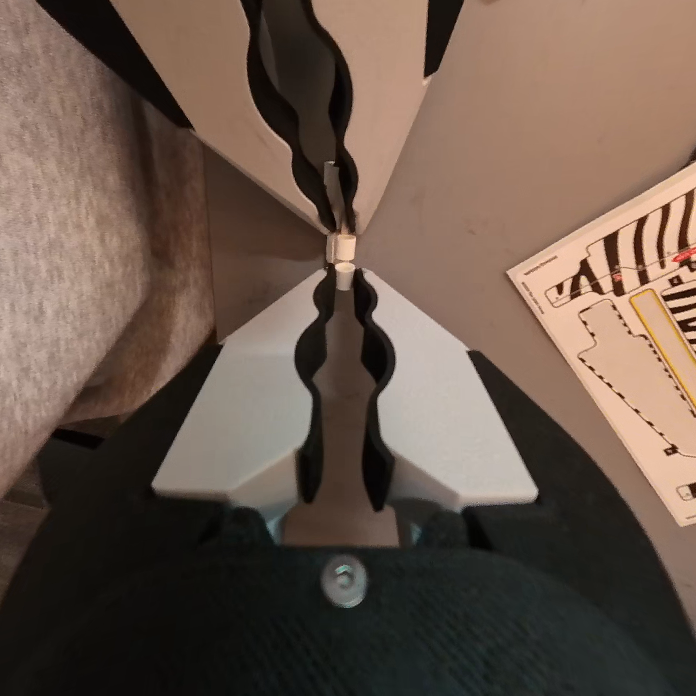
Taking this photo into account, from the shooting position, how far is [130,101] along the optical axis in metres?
0.147

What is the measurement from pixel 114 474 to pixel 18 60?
0.445 ft

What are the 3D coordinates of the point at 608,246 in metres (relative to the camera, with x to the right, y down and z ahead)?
(0.094, -0.038, 0.141)

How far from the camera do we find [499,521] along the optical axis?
0.063 metres

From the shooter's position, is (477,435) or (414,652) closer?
(414,652)

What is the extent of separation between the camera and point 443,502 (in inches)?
2.68

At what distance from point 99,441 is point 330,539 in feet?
0.773

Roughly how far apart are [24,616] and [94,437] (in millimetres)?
353

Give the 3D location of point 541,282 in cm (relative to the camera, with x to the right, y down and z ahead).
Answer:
(7.5, -2.6, 15.2)

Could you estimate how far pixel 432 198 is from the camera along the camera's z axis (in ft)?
0.483

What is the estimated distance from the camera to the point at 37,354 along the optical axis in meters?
0.151

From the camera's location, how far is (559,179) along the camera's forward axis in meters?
0.136

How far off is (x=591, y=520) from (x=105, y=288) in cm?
17.0

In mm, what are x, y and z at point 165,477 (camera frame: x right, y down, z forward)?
(-30, 21, 68)

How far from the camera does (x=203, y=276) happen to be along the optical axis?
0.717ft

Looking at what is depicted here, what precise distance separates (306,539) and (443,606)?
21.1 cm

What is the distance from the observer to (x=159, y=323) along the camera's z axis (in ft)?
0.759

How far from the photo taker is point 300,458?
2.83 inches

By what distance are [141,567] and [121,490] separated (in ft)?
0.045
